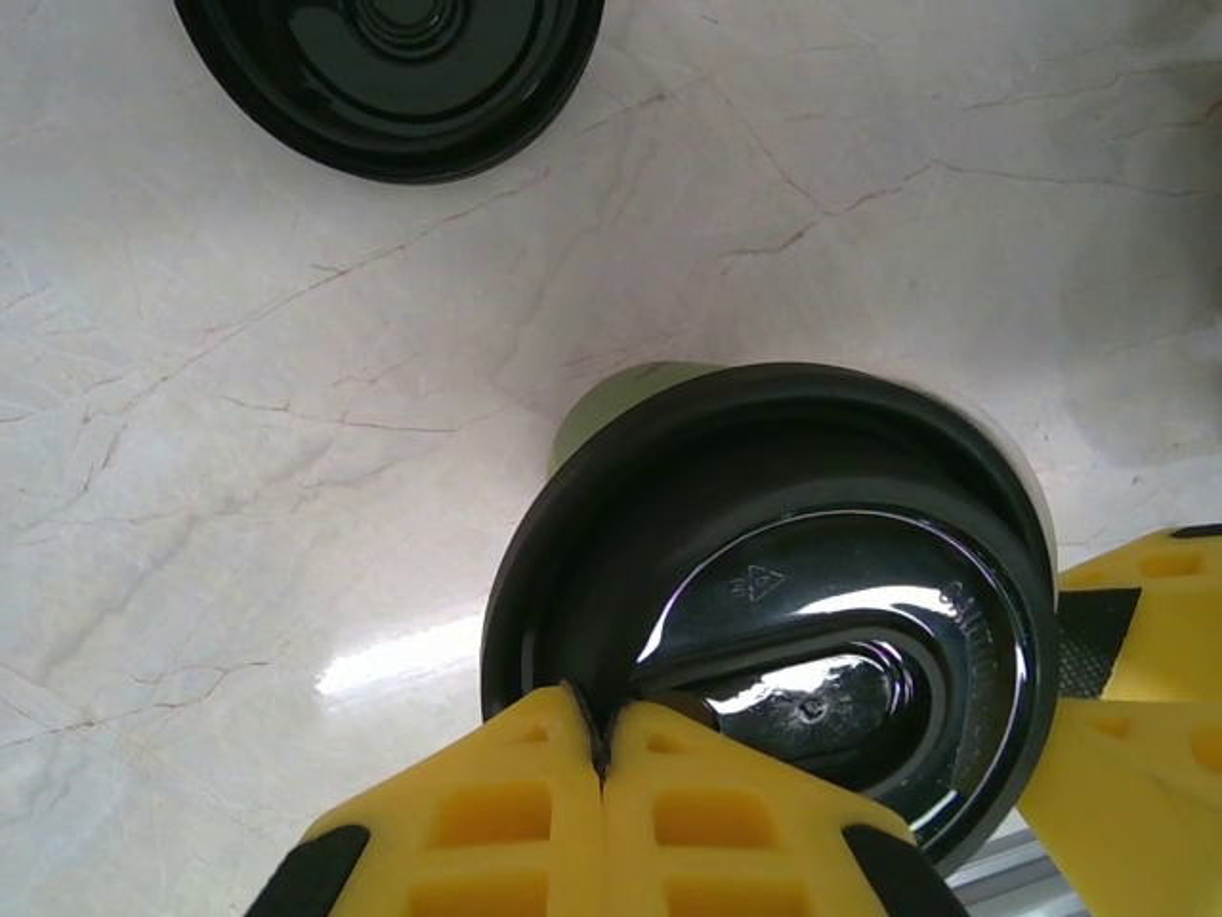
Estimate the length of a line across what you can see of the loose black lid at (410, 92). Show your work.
Actual span ~ 7.3 cm
Edge pixels: (226, 92), (571, 92)
Apparent span = 571 - 226 = 345 px
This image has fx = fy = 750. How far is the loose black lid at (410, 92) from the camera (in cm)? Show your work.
Depth = focal length * actual span / apparent span = 750 * 7.3 / 345 = 15.9 cm
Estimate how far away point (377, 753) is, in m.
0.231
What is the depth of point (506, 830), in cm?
7.2
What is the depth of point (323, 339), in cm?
19.8
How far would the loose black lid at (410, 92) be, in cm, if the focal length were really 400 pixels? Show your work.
Depth = focal length * actual span / apparent span = 400 * 7.3 / 345 = 8.5 cm
